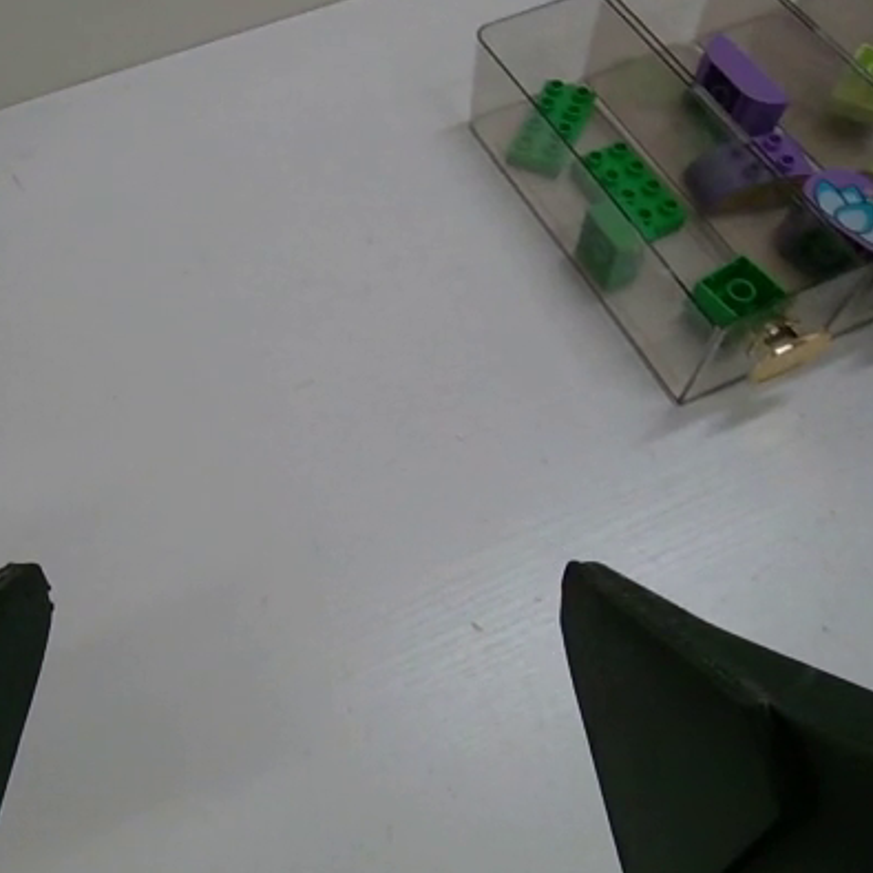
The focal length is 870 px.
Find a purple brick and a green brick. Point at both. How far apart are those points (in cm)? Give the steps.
Purple brick: pixel (730, 76), depth ≈ 45.6 cm
Green brick: pixel (646, 200), depth ≈ 44.3 cm
Gap in the image plane ≈ 8.7 cm
Depth gap = 45.6 - 44.3 = 1.3 cm
Total distance = sqrt(gap in the image plane^2 + depth gap^2) = sqrt(8.7^2 + 1.3^2) = 8.8 cm
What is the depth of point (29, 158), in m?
0.51
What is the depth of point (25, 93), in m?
0.53
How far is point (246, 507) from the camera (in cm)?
40.4
